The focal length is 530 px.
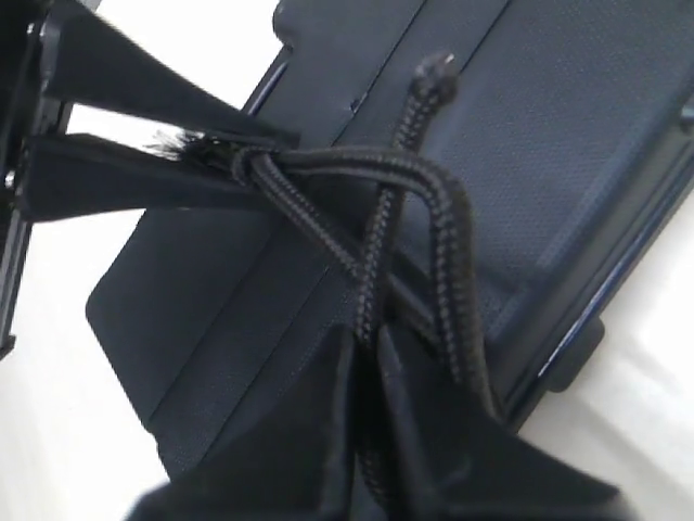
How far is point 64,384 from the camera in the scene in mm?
399

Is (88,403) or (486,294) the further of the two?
(88,403)

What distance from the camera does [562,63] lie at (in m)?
0.178

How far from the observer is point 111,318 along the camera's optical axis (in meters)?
0.277

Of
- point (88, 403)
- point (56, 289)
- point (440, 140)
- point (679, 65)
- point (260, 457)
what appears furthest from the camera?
point (56, 289)

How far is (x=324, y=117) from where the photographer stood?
239 millimetres

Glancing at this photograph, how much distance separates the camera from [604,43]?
0.562 feet

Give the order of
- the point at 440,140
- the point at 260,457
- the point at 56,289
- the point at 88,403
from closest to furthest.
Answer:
the point at 260,457 → the point at 440,140 → the point at 88,403 → the point at 56,289

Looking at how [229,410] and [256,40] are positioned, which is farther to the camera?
[256,40]

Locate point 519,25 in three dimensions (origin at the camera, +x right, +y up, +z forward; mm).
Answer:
(62, 76, 193)

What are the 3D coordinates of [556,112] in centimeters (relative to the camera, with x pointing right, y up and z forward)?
(6.8, 4.1, 17.4)

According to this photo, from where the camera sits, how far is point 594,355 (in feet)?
0.653

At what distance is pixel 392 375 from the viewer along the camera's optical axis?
9.2cm

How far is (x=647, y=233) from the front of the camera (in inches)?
6.59

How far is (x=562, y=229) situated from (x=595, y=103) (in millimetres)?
41

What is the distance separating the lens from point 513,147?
17.9cm

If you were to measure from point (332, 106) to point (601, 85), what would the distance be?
0.112 metres

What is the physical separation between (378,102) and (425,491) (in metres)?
0.186

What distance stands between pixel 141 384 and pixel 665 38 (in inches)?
9.55

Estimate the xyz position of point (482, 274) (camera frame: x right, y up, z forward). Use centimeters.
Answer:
(4.4, -1.1, 17.1)

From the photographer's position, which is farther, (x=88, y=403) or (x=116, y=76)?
(x=88, y=403)

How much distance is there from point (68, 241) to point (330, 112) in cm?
32.8

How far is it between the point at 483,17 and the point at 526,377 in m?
0.132
